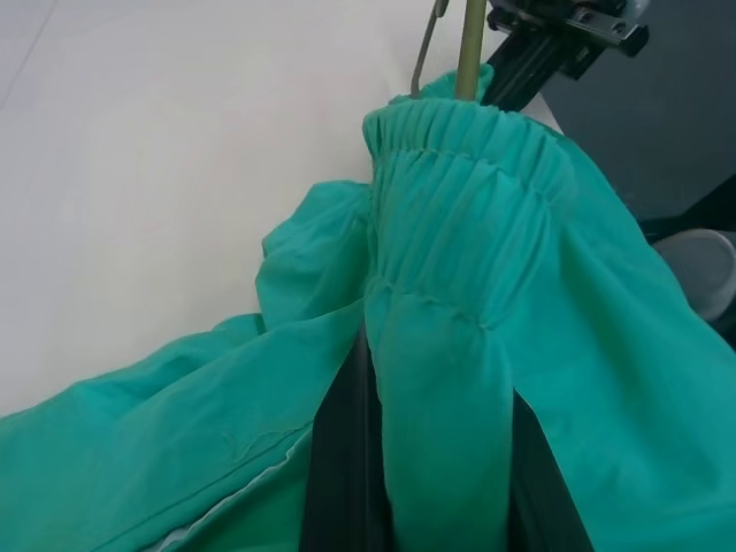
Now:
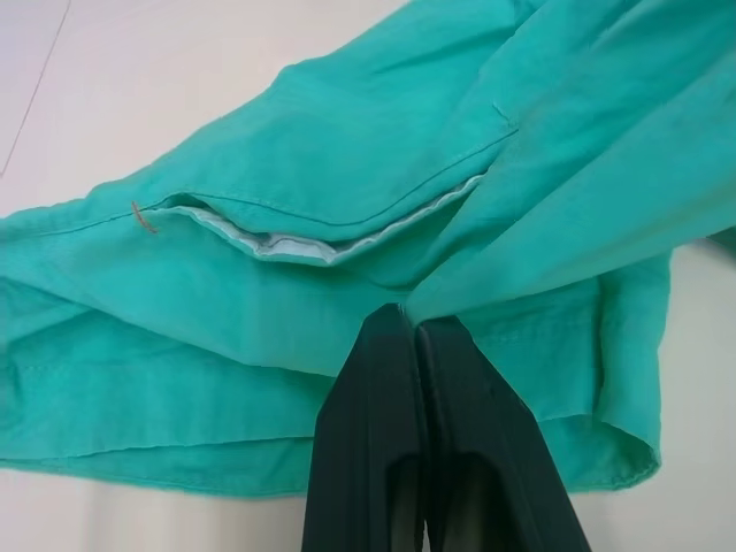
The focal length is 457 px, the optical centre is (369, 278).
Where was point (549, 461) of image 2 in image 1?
on the gripper
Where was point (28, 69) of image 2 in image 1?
out of view
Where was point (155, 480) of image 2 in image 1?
out of view
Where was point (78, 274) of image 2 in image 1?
out of view
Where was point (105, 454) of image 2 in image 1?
out of view
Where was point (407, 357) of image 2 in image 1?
on the gripper
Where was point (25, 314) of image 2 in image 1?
out of view
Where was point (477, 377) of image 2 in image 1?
on the gripper
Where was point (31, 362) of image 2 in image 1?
out of view
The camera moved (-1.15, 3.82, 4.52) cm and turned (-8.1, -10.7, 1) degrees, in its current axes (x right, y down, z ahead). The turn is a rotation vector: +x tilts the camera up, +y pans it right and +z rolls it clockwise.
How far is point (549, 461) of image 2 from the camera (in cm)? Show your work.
In image 1: it moves with the camera, so can't triangulate
Depth ≈ 6.0 cm
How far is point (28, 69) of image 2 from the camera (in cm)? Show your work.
In image 1: out of view, so can't triangulate
Depth ≈ 26.6 cm
